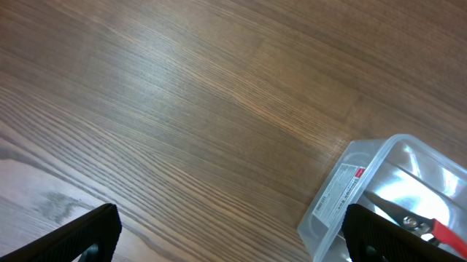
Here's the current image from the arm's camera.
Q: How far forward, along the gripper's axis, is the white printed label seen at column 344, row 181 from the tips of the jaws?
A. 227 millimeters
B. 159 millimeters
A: B
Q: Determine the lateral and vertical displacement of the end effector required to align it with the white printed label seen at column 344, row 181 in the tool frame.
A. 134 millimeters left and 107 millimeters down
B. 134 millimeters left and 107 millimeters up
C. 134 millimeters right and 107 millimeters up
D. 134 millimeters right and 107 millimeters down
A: D
